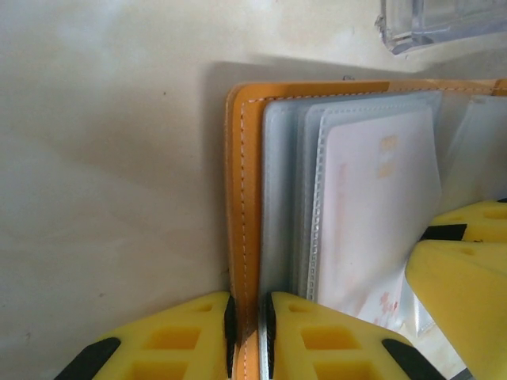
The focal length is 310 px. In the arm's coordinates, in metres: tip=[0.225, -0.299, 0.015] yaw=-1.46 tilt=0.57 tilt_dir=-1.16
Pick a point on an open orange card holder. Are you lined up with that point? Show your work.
Open orange card holder: pixel (242, 199)
Spot straight below the gripper: (251, 306)
Gap right in the picture ≈ -0.006 m
Gap up in the picture ≈ 0.037 m
Picture right, in the arm's axes = (cos(yaw), sin(yaw)) = (cos(-1.46), sin(-1.46)) = (0.111, -0.994)
Picture up, in the arm's axes = (-sin(yaw), cos(yaw)) = (0.994, 0.111)
Move = gap right × picture right + gap up × picture up = -0.006 × (0.111, -0.994) + 0.037 × (0.994, 0.111) = (0.036, 0.010) m
New position = tip + move = (0.225, -0.299) + (0.036, 0.010) = (0.261, -0.289) m
Length of the move = √(0.036² + 0.010²) = 0.037 m
Lined up (within 0.02 m)? 0.037 ≥ 0.02, so no
